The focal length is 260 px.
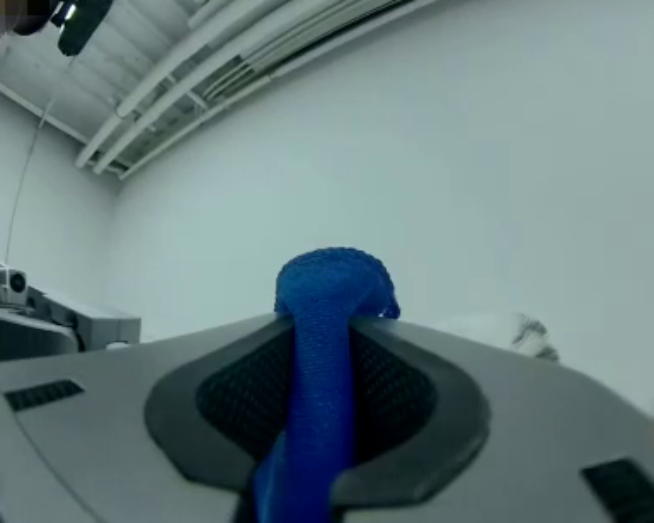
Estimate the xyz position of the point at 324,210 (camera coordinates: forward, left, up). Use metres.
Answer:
(0.973, 0.010, 0.194)

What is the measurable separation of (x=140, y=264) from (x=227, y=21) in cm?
161.0

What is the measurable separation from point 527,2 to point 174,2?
2021 millimetres

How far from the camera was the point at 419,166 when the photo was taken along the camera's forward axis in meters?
0.821

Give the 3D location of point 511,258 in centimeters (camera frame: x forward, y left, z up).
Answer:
(65.3, -52.3, -1.6)

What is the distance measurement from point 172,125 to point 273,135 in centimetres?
143.2

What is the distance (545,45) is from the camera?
1.976 ft

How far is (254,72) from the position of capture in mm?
1286

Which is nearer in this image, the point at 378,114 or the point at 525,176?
the point at 525,176

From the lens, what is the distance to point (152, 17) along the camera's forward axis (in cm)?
95.4

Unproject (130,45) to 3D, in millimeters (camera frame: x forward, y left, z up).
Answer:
(1088, 1407, 1382)

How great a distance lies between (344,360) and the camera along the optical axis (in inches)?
4.12

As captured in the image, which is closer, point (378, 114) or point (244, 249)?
point (378, 114)

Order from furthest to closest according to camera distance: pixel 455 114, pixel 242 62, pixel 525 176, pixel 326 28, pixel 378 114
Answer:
pixel 242 62 > pixel 326 28 > pixel 378 114 > pixel 455 114 > pixel 525 176

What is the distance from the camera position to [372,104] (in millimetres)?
952

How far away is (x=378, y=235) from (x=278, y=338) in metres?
0.790

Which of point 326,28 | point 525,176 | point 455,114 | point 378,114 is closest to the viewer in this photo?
point 525,176

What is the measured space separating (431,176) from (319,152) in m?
0.499

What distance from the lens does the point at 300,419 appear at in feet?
0.326

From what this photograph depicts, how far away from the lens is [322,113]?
3.518 ft

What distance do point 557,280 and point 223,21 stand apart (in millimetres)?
1723

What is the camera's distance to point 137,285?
154.8 centimetres

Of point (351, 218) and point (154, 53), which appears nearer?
point (351, 218)
